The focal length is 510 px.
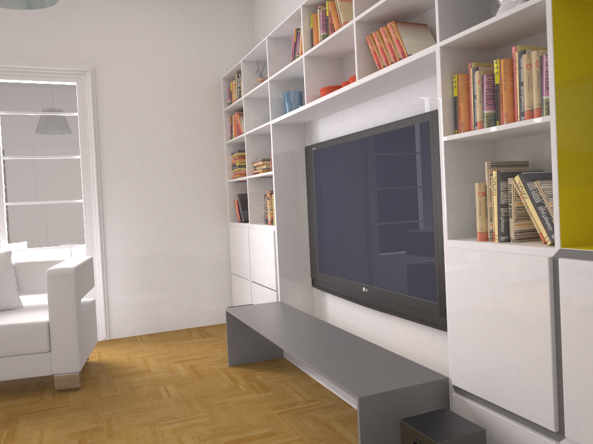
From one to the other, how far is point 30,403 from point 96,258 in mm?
1654

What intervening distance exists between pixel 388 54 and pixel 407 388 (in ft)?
5.15

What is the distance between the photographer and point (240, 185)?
5.25 metres

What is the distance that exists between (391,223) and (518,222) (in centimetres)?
102

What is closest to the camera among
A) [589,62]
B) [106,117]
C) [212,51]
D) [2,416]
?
[589,62]

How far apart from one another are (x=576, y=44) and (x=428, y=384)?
1.39 metres

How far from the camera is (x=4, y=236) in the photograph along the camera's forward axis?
4436mm

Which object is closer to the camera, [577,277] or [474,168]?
[577,277]

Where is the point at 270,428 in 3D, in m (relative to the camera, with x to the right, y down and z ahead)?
(-0.14, 1.16, 2.74)

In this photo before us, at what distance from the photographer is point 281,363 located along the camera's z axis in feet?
12.5

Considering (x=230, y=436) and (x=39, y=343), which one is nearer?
(x=230, y=436)

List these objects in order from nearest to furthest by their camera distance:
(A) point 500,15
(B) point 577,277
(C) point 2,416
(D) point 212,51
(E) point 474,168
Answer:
(B) point 577,277, (A) point 500,15, (E) point 474,168, (C) point 2,416, (D) point 212,51

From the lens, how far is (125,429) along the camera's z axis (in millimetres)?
2807

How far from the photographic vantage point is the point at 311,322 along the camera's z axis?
10.6 ft

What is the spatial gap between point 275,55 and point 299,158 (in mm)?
814

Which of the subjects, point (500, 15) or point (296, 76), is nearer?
point (500, 15)

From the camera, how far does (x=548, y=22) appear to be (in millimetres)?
1623

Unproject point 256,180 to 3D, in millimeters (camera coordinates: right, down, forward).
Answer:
(-357, -276, 4615)

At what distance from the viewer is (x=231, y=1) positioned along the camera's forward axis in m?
5.22

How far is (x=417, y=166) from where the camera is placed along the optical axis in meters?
2.62

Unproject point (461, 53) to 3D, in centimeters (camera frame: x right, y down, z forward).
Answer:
(69, -66, 215)

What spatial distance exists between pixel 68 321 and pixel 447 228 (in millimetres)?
2584

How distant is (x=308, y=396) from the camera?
3.15m
